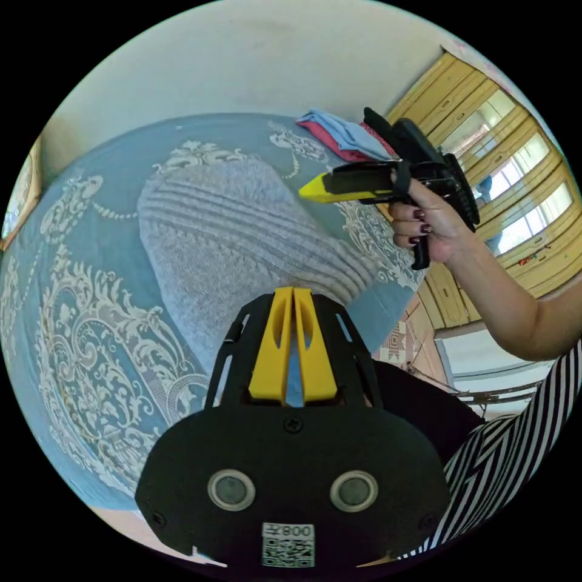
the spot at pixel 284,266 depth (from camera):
23.2 cm
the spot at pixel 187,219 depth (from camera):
20.0 cm
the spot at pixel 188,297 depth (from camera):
17.1 cm
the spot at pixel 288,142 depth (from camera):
41.0 cm
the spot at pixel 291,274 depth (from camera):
23.3 cm
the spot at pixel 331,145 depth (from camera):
46.4 cm
